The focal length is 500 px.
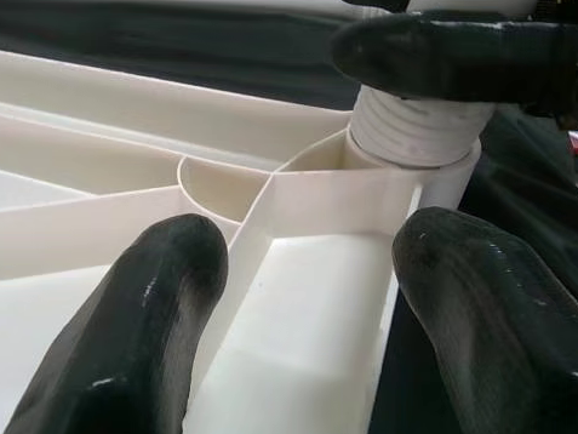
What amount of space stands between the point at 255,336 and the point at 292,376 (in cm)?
2.3

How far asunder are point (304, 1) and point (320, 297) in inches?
10.99

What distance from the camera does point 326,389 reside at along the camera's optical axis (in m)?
0.143

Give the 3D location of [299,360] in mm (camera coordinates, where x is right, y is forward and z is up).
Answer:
(4, 150, -44)

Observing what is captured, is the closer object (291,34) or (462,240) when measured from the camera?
(462,240)

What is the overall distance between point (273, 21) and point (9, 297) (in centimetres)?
28.7

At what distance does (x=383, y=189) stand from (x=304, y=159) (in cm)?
3.5

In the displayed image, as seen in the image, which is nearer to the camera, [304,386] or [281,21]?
[304,386]

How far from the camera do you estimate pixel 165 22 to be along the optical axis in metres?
0.378

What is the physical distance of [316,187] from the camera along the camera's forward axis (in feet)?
0.662

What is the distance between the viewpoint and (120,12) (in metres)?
0.388

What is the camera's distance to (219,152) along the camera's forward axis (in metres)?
0.234

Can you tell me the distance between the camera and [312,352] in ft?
0.507

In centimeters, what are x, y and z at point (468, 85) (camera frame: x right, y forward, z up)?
(5.9, 16.1, 4.3)

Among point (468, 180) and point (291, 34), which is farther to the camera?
point (291, 34)

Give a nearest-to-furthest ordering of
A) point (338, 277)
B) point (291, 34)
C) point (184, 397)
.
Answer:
point (184, 397) < point (338, 277) < point (291, 34)

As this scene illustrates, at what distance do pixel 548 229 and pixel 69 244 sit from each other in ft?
0.636

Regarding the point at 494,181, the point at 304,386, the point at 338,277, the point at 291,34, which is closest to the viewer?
the point at 304,386

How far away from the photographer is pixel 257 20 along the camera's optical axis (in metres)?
0.378

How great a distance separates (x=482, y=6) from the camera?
0.525 feet

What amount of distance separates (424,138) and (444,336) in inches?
5.09

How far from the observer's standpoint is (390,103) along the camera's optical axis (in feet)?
0.631

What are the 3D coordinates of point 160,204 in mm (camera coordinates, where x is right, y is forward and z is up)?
(-49, 187, 5)
